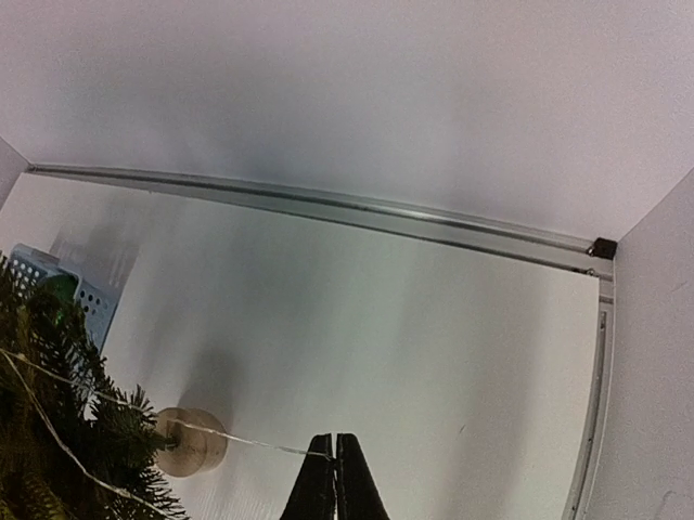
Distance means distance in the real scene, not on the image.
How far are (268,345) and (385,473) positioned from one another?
0.187m

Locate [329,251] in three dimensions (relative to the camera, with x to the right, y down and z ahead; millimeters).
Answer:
(-12, -10, 433)

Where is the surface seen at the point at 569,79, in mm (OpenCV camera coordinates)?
(176, -138, 224)

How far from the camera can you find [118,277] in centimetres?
46.6

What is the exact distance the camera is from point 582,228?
15.22 inches

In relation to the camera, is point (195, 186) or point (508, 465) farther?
point (195, 186)

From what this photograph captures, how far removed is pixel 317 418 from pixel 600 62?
40.8 cm

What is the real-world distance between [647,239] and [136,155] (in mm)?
706

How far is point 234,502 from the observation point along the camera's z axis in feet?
1.095

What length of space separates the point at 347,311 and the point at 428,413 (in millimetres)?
139

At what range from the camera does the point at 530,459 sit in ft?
1.017

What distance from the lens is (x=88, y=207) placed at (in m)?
0.534

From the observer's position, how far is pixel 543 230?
0.418 meters

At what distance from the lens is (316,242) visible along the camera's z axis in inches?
17.34

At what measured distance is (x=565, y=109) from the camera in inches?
9.91

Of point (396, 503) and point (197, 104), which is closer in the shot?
point (396, 503)

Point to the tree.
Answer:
[65,433]

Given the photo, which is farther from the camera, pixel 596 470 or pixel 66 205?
pixel 66 205
